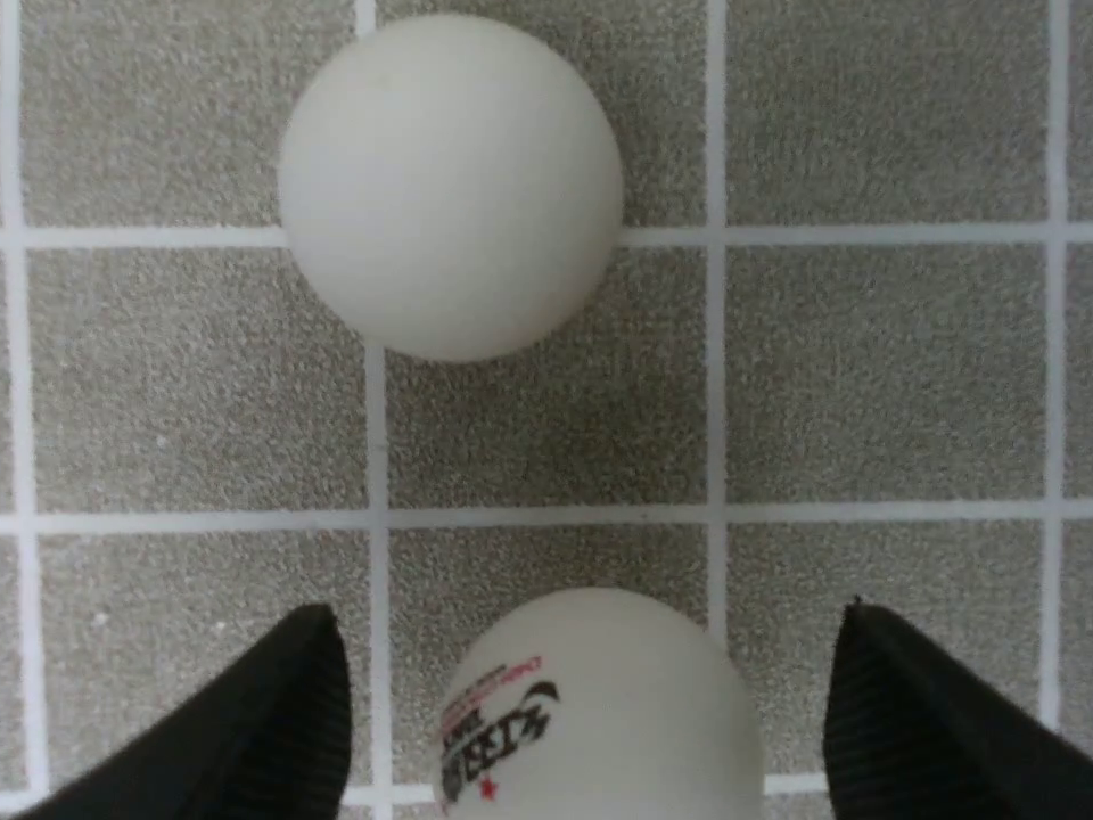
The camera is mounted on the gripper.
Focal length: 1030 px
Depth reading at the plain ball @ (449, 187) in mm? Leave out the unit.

108

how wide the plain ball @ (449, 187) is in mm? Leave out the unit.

39

